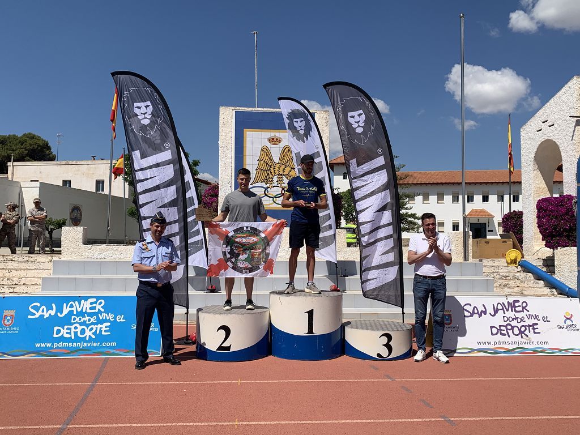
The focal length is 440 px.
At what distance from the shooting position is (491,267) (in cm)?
1100

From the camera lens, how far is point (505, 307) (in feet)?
20.4

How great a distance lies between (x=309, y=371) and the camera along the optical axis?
16.7 feet

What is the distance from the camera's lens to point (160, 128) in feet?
21.9

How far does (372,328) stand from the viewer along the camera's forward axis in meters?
5.90

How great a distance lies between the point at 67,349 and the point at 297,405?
3.47 metres

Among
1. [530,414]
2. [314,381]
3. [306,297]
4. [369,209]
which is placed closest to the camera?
[530,414]

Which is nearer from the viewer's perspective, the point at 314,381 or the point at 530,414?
the point at 530,414

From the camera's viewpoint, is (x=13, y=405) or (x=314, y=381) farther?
(x=314, y=381)

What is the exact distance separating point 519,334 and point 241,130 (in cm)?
886

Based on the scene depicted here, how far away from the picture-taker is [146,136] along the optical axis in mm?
6652

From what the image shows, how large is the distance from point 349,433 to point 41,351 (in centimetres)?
439

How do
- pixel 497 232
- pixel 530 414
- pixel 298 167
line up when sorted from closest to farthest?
pixel 530 414 < pixel 298 167 < pixel 497 232

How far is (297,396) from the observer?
13.7 feet

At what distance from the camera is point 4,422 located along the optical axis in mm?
3482

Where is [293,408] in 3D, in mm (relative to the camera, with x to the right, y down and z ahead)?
(32, 1661, 3836)

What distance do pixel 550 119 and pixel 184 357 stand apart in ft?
38.7

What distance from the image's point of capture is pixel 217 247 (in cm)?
608

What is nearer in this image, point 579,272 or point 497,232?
point 579,272

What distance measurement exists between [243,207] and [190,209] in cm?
371

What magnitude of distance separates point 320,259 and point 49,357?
224 inches

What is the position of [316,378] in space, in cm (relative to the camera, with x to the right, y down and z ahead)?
(29, 175, 480)

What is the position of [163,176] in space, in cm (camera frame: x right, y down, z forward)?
(-190, -62, 662)
